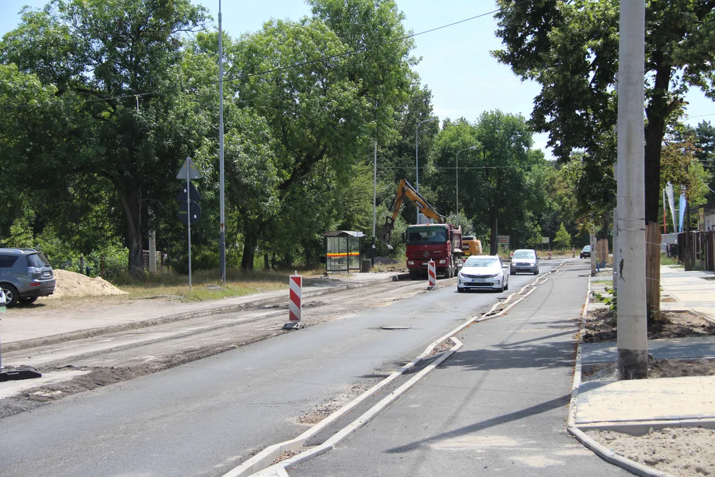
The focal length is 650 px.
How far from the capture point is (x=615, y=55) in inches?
476

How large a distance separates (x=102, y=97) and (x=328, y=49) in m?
13.5

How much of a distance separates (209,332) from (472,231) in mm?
63203

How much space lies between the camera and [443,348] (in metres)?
12.3

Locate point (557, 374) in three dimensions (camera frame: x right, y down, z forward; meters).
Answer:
(2.93, 2.00, 9.57)

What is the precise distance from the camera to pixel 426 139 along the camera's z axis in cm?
7569

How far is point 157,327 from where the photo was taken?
1627 cm

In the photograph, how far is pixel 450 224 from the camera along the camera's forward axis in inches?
1566

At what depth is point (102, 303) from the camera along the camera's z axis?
790 inches

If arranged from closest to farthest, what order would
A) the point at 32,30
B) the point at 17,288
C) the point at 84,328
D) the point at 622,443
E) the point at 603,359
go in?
1. the point at 622,443
2. the point at 603,359
3. the point at 84,328
4. the point at 17,288
5. the point at 32,30

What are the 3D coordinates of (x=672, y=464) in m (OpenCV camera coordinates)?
(2.53, 1.81, 5.24)

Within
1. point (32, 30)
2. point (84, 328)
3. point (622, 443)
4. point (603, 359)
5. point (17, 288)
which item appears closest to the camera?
point (622, 443)

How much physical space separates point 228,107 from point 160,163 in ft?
15.3

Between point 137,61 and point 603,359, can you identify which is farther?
point 137,61

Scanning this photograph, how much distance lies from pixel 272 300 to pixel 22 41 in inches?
541

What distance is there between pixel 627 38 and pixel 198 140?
2135 cm

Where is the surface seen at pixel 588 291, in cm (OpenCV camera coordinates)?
(941, 215, 2661)

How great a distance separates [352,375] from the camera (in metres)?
9.74

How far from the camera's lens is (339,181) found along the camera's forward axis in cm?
3734

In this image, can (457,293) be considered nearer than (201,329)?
No

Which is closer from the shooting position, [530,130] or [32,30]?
[530,130]

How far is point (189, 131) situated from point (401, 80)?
55.0 feet

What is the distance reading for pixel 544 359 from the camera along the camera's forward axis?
1096 centimetres
